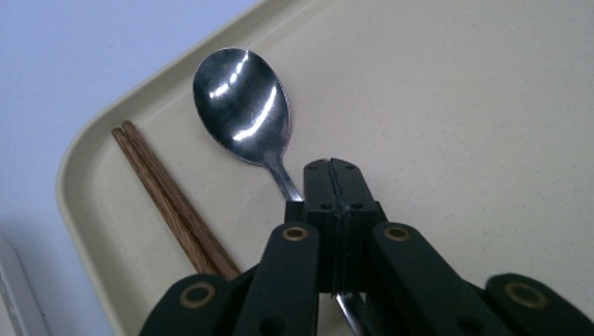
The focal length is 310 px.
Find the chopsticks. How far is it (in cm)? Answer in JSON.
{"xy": [168, 200], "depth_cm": 12.1}
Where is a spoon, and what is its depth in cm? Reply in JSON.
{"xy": [243, 105], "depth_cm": 10.8}
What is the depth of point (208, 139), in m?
0.14
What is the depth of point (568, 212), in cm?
10.2
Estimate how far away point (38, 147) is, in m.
0.15
